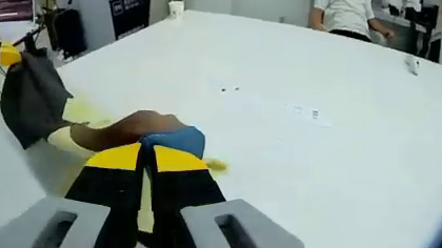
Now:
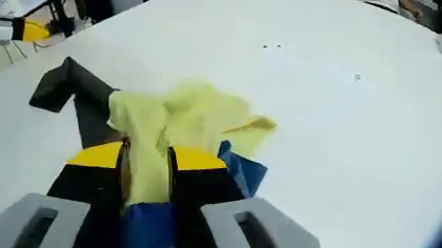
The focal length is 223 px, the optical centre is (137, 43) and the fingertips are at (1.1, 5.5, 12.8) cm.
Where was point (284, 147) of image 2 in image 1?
[237, 185]
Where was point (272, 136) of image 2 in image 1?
[224, 176]
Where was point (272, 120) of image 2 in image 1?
[223, 162]
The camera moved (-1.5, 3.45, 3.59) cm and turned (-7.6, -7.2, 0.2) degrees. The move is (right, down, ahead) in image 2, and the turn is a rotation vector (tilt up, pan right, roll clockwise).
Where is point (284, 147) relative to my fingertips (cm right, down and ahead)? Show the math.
Match in image 1: (237, 185)
Lens distortion: too large to triangulate
Depth ≈ 22.6 cm
Right of the camera ≈ 19.7 cm
Down from the camera ≈ 13.9 cm
Offset = (right, down, depth) - fingertips = (19.7, 13.9, 22.6) - (1.1, 5.5, 12.8) = (18.6, 8.4, 9.8) cm
Between the fingers? no
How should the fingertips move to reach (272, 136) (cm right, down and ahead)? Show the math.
Match in image 1: (224, 176)
Lens distortion: too large to triangulate
Depth ≈ 24.8 cm
Right of the camera ≈ 18.6 cm
Down from the camera ≈ 12.8 cm
Offset = (right, down, depth) - fingertips = (18.6, 12.8, 24.8) - (1.1, 5.5, 12.8) = (17.5, 7.3, 12.0) cm
Between the fingers? no
